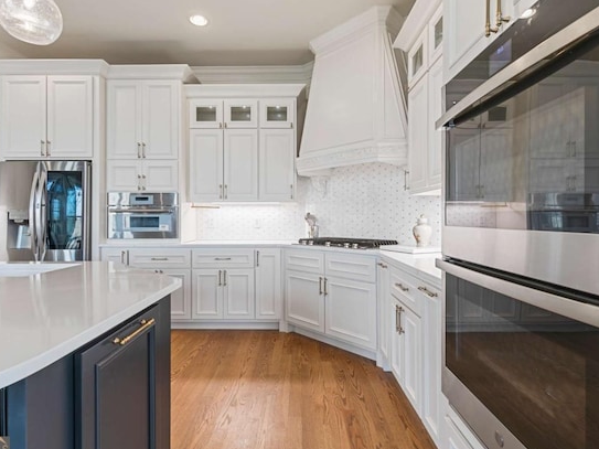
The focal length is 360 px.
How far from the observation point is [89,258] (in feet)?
11.7

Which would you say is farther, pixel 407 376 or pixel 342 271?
pixel 342 271

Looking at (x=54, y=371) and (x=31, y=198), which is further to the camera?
(x=31, y=198)

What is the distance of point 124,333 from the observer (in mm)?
1049

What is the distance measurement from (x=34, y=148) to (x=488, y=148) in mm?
4144

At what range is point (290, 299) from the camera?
3.58 m

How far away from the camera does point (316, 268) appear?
130 inches

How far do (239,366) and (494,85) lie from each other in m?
2.57

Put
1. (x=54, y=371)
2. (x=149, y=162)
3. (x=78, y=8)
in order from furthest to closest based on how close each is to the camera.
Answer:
(x=149, y=162) → (x=78, y=8) → (x=54, y=371)

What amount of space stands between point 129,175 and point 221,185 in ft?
3.09

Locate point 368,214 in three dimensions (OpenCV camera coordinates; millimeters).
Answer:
(701, -101, 3654)

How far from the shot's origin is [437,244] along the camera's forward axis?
9.33ft

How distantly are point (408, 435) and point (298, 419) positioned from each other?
23.5 inches

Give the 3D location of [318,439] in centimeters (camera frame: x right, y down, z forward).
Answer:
(10, 112, 187)

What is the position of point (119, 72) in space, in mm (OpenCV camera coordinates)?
(-1853, -1568, 3670)

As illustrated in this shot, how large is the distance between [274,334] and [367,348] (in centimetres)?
107

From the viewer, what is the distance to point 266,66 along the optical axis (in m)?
4.22

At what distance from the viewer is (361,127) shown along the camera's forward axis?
10.3 ft

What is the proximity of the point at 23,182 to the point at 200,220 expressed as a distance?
176 centimetres

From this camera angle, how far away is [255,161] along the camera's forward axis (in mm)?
3887

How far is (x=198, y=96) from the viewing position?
12.7 ft

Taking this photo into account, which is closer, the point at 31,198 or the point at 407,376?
the point at 407,376

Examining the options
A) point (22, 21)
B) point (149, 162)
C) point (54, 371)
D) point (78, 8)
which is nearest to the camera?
point (54, 371)
